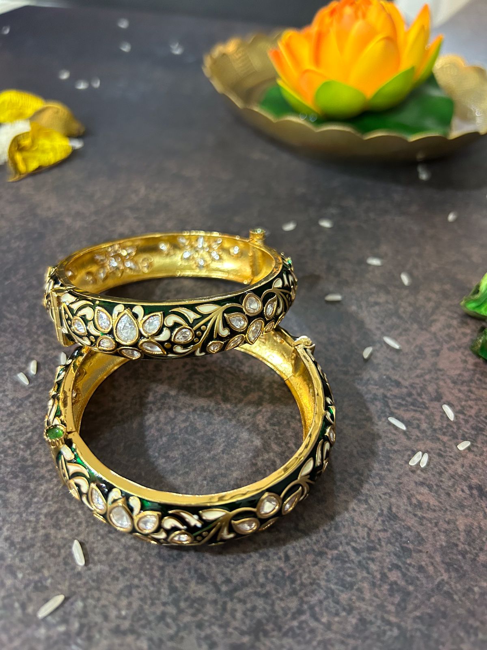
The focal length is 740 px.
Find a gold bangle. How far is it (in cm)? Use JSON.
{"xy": [185, 507], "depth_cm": 17.5}
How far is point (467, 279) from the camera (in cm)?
26.1
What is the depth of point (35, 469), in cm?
19.8
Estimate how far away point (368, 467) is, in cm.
20.2
